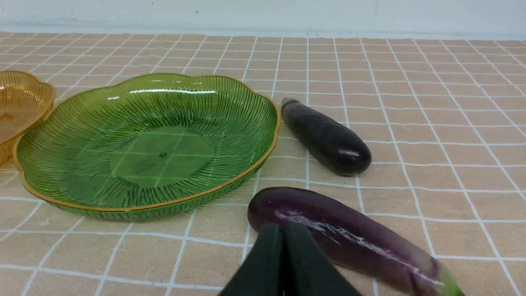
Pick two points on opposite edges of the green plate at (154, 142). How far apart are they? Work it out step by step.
Physical size: about 24.0 cm
Edges: (22, 182), (279, 111)
Apparent size = sqrt((279 - 22)^2 + (182 - 111)^2) = 267 px
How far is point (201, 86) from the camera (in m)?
0.463
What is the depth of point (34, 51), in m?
0.661
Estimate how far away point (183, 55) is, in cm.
64.3
